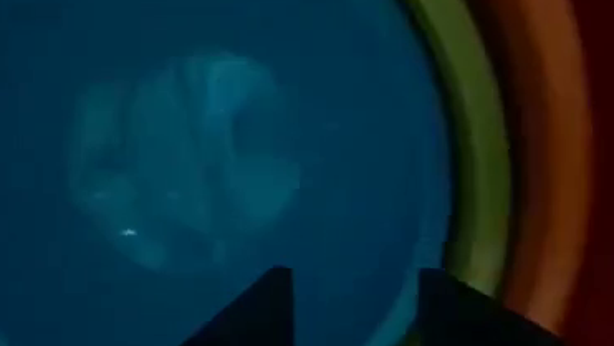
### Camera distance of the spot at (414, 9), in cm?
12.3

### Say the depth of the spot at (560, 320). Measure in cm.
11.8

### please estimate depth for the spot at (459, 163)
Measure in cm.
13.0

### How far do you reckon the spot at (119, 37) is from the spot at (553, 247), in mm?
123

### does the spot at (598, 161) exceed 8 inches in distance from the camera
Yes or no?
no

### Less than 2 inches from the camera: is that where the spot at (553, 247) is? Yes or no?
no

